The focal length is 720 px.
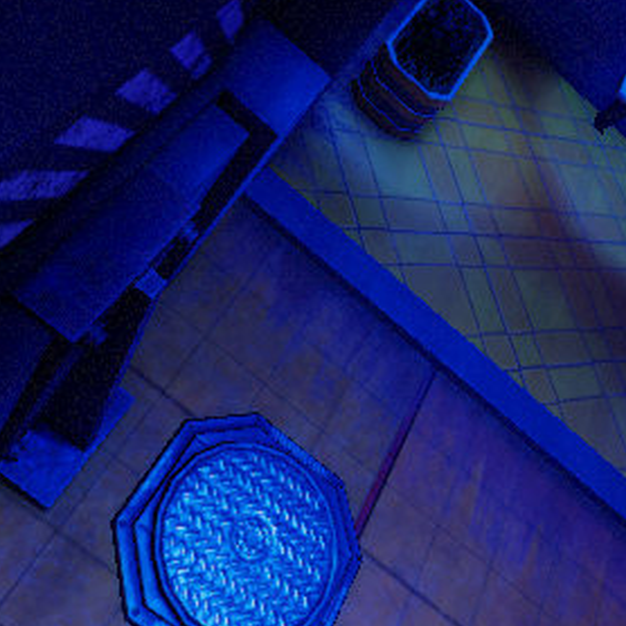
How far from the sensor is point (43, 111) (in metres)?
2.36

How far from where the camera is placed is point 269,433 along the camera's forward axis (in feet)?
21.2

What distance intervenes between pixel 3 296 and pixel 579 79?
1086 centimetres

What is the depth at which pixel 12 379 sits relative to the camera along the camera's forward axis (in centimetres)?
310

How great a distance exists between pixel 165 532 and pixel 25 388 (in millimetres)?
2185

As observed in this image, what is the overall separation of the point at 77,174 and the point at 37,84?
89cm

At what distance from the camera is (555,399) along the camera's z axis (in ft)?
27.8

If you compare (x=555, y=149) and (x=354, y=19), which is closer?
(x=354, y=19)

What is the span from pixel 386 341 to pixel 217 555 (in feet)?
9.73

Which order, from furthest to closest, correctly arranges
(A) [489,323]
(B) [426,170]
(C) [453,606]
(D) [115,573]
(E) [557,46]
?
(E) [557,46]
(B) [426,170]
(A) [489,323]
(C) [453,606]
(D) [115,573]

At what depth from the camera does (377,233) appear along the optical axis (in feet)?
26.7

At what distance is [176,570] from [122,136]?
353 centimetres

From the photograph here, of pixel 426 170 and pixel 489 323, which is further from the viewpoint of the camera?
pixel 426 170

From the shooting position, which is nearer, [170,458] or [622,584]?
[170,458]

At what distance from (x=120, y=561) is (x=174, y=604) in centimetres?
52

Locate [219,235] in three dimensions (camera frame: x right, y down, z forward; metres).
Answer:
(-0.94, -0.77, 7.15)

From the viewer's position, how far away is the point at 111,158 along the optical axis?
3.54m

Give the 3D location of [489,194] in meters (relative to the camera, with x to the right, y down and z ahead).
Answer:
(2.31, -1.56, 9.48)

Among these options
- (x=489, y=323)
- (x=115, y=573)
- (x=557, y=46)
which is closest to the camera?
(x=115, y=573)

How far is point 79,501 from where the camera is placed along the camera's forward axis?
216 inches

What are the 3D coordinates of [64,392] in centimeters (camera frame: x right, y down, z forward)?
(-170, 54, 490)

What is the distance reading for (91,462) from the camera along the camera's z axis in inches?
222

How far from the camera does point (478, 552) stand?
7.16 meters
